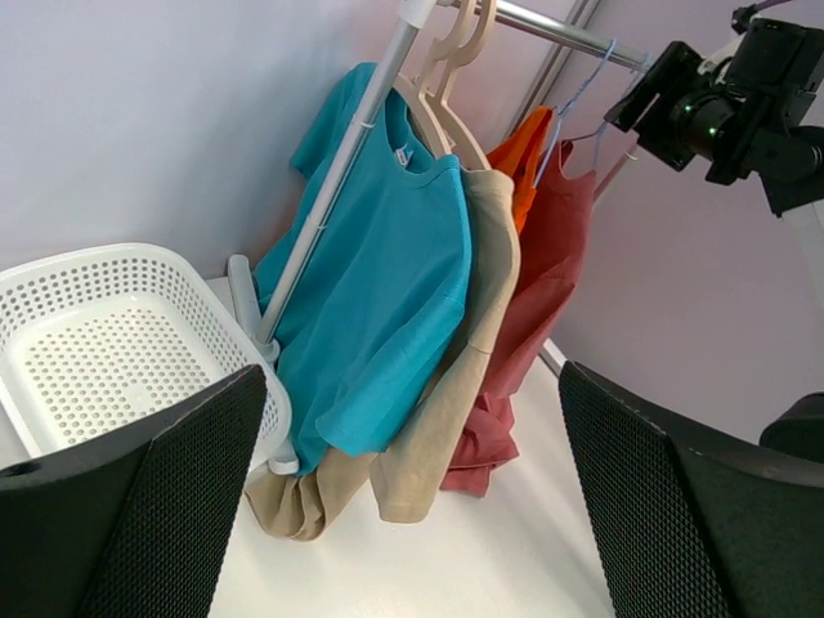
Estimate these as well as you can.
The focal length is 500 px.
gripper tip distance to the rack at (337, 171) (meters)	0.392
